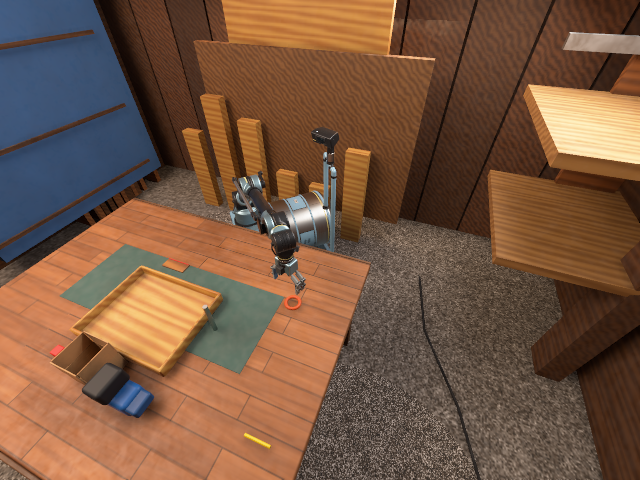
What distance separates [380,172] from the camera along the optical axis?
2.382 meters

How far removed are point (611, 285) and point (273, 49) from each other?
2.403 m

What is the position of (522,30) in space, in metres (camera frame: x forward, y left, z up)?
(1.846, -1.284, 1.328)

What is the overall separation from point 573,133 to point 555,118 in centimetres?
16.6

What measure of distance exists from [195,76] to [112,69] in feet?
2.386

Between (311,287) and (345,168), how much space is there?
1212mm

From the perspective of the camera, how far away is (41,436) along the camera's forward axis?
1009mm

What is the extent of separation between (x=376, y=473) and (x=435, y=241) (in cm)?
197.8

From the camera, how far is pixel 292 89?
220.9 cm

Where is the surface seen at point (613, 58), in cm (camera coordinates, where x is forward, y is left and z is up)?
(177.8, -179.2, 110.8)

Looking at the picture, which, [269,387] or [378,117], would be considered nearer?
[269,387]

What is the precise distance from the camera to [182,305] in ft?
4.560

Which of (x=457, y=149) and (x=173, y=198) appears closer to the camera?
(x=457, y=149)

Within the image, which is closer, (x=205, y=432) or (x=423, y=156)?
(x=205, y=432)

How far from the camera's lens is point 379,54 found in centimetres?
189.1

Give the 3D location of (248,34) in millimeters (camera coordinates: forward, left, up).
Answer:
(2110, 518, 1489)

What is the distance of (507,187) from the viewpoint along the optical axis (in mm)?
1924

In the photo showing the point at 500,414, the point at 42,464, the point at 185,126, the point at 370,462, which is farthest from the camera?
the point at 185,126

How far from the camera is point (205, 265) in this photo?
5.214ft

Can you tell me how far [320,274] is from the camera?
60.68 inches

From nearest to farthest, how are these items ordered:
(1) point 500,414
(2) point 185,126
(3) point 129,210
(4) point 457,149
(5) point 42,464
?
(5) point 42,464
(1) point 500,414
(3) point 129,210
(4) point 457,149
(2) point 185,126

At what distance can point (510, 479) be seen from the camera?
1.526m

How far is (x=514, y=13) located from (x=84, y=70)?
10.935ft
